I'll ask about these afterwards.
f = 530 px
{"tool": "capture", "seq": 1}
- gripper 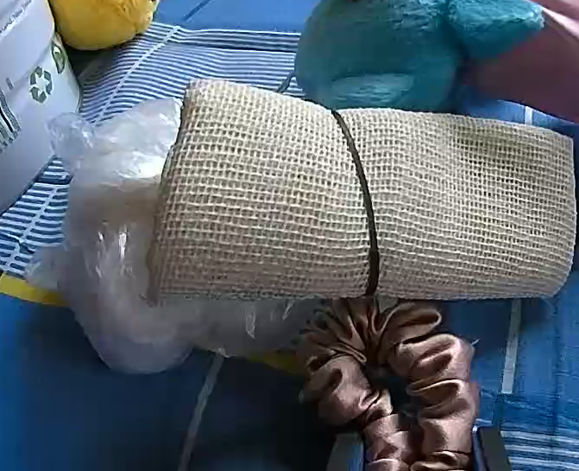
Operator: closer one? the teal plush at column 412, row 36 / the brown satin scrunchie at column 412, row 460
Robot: The brown satin scrunchie.
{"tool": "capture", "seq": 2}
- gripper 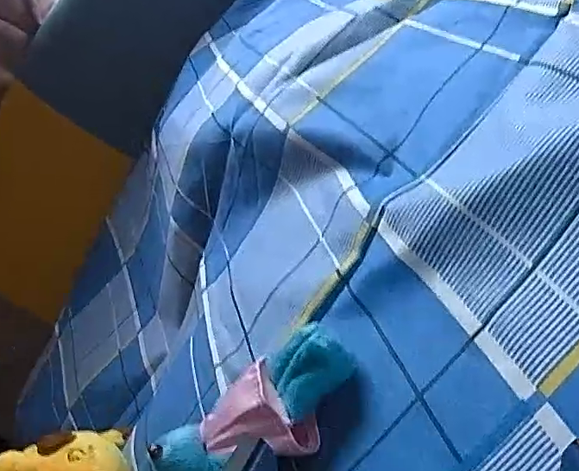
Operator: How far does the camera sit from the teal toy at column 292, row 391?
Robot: About 27.6 cm.
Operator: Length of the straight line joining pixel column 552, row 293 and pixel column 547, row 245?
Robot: About 2.4 cm.
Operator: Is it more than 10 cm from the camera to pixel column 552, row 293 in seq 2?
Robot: Yes.
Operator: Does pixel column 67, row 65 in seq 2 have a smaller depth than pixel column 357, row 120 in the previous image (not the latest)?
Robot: No.
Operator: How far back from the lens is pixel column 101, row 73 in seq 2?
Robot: About 87.7 cm.
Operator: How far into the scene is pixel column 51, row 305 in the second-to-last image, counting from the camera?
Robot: About 15.8 cm.
